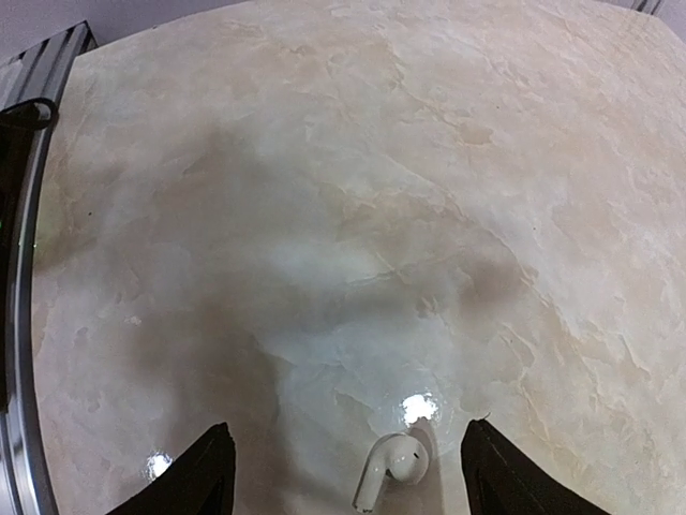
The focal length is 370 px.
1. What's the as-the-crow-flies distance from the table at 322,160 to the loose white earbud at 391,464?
Approximately 5.1 inches.
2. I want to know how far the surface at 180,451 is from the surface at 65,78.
roughly 10.3 inches
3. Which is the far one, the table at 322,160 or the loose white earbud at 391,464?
Probably the table.
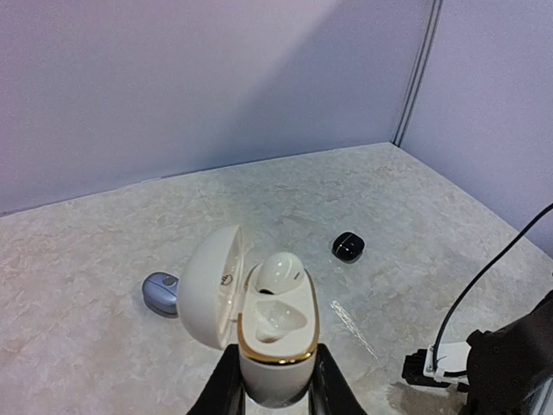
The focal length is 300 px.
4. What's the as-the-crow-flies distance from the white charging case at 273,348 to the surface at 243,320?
Approximately 0.5 inches.
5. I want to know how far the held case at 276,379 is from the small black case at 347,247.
roughly 16.0 inches
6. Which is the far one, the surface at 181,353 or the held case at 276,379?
Probably the surface at 181,353.
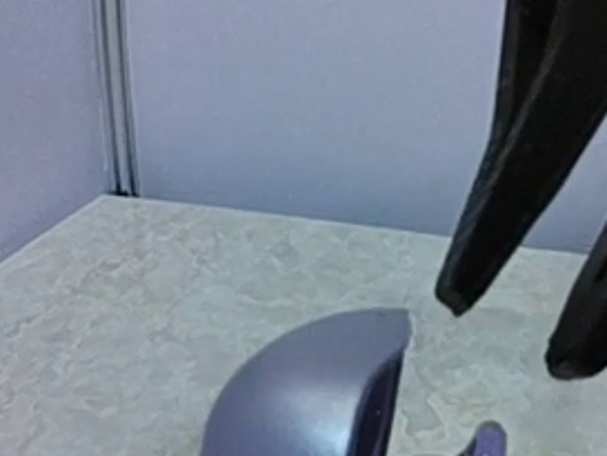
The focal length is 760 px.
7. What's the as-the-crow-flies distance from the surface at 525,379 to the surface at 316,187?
Approximately 17.4 inches.
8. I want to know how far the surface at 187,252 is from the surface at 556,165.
roughly 29.7 inches
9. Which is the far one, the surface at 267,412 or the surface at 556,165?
Probably the surface at 556,165.
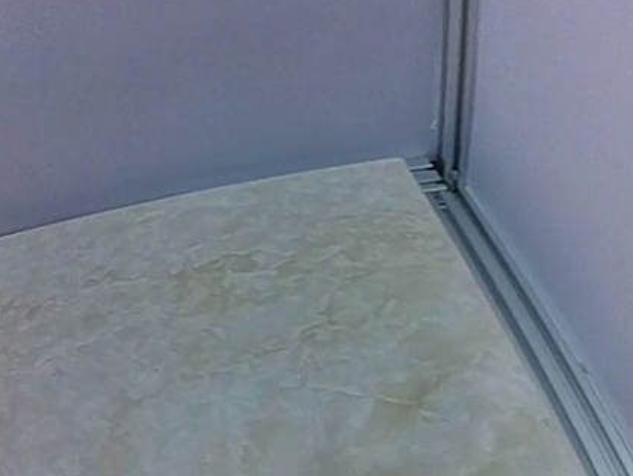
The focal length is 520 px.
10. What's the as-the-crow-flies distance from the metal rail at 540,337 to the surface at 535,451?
Approximately 4.1 inches.
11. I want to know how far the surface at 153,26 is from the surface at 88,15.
roughly 2.6 inches
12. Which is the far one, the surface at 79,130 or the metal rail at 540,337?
Probably the surface at 79,130.
